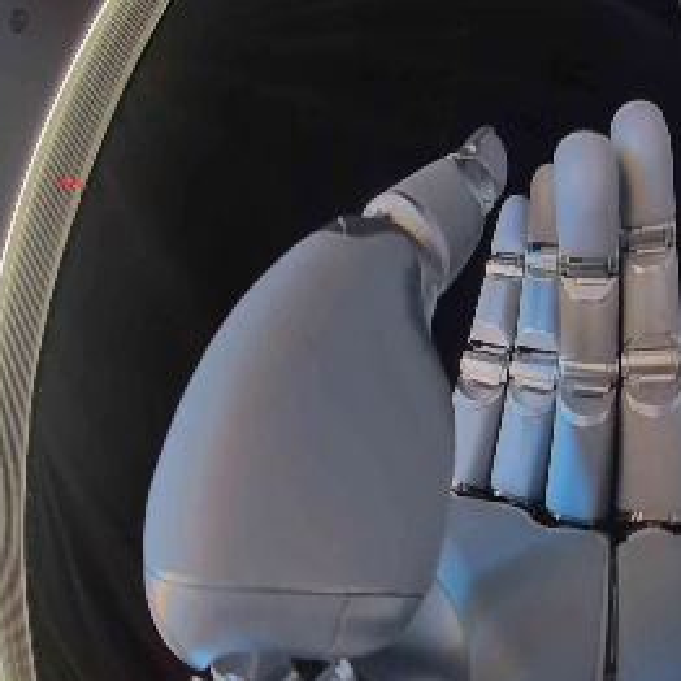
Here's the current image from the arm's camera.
From the look of it, the spot at pixel (201, 266) is 766 mm from the camera.
Measured from the camera, the closer of the spot at pixel (157, 193) and the spot at pixel (401, 50) is the spot at pixel (401, 50).
Between the spot at pixel (201, 266) and the spot at pixel (157, 193), the distance is 305 mm.
The range from the camera to the spot at pixel (149, 29) is 1182 mm.
From the camera's viewpoint, the farther of the spot at pixel (440, 120) and the spot at pixel (214, 22) is the spot at pixel (214, 22).
The spot at pixel (440, 120) lies at a distance from the spot at pixel (149, 29) of about 1402 mm.
The distance separating the spot at pixel (643, 42) and the spot at pixel (214, 22) is roughly 1236 mm.
